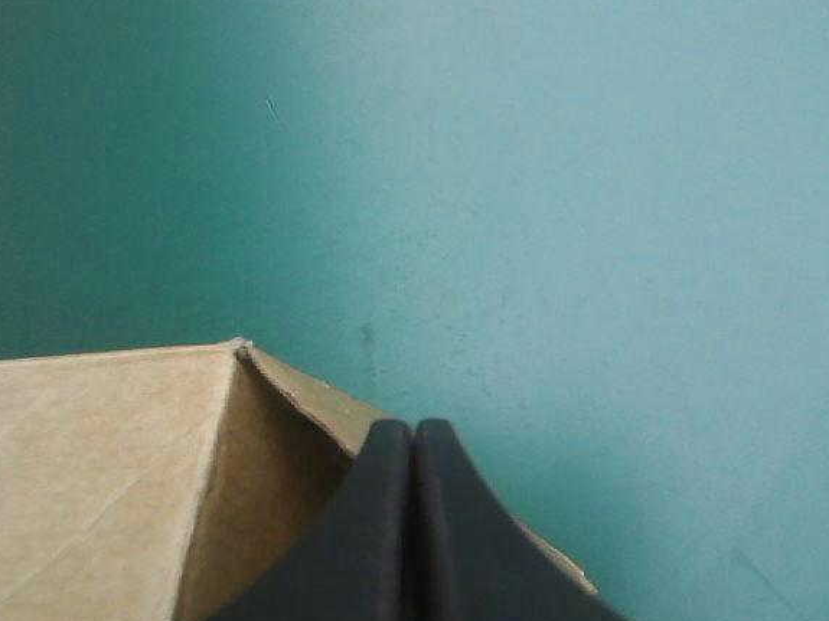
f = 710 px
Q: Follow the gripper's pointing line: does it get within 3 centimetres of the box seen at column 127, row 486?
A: no
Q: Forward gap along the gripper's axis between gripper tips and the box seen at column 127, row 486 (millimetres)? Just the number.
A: 17
